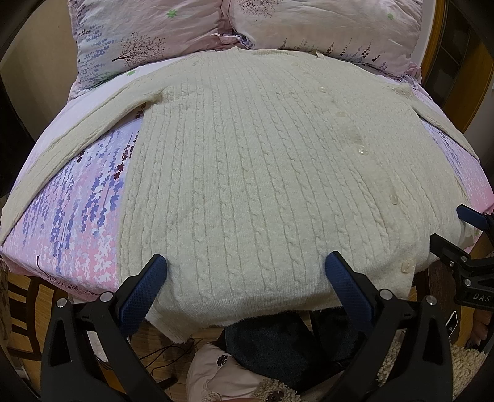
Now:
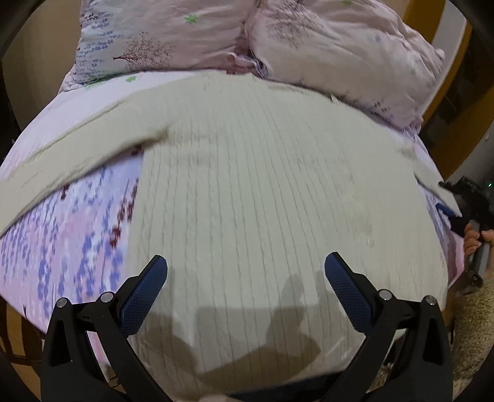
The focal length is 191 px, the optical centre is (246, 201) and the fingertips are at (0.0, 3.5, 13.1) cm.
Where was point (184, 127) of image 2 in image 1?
[175, 89]
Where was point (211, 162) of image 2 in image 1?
[198, 106]
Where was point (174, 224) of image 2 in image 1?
[164, 147]
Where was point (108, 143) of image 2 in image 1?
[115, 113]
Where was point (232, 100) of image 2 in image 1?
[218, 67]
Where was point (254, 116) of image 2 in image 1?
[237, 73]
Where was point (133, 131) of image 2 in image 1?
[134, 99]
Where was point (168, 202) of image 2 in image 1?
[161, 135]
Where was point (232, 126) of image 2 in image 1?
[216, 82]
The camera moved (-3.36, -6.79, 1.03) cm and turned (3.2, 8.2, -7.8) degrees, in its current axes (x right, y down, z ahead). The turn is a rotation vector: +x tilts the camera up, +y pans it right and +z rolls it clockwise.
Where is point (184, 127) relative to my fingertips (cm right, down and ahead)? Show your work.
In image 1: (175, 89)
Lens distortion: too large to triangulate
Estimated depth ≈ 18.8 cm
Right of the camera ≈ -6.7 cm
Down from the camera ≈ -7.9 cm
From the fingertips = (right, down, depth) − fingertips = (-6.7, -7.9, 18.8) − (0.0, 3.5, 13.1) = (-6.7, -11.4, 5.7) cm
Between the fingers? no
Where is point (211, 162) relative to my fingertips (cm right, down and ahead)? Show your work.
In image 1: (198, 106)
Lens distortion: too large to triangulate
Estimated depth ≈ 17.6 cm
Right of the camera = (x − centre x) × depth ÷ focal length = (211 − 246) × 17.6 ÷ 191 = -3.2 cm
Down from the camera = (y − centre y) × depth ÷ focal length = (162 − 201) × 17.6 ÷ 191 = -3.6 cm
From the fingertips = (right, down, depth) − fingertips = (-3.2, -3.6, 17.6) − (0.0, 3.5, 13.1) = (-3.2, -7.1, 4.5) cm
Between the fingers? no
